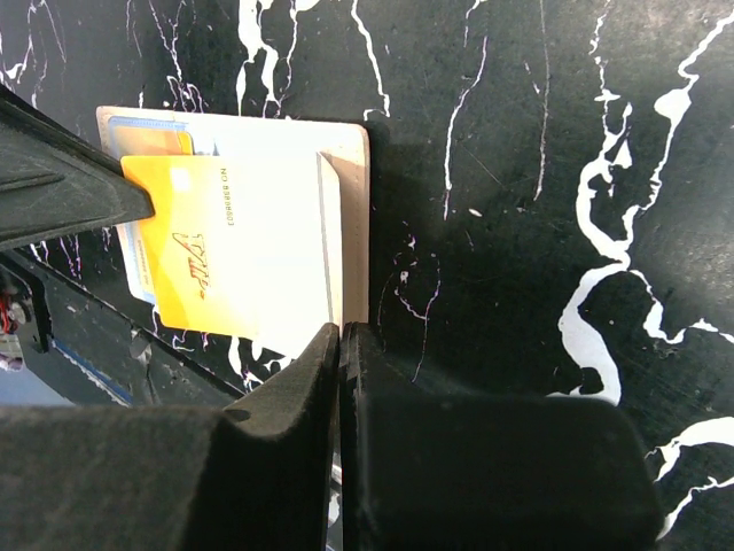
- pixel x=543, y=175 depth (mm): 130
- distance camera to pixel x=254, y=108 (mm): 177
- which nearer pixel x=200, y=91 vs pixel x=711, y=54: pixel x=711, y=54
- spatial distance pixel x=711, y=54 to pixel x=549, y=357 (mm): 90
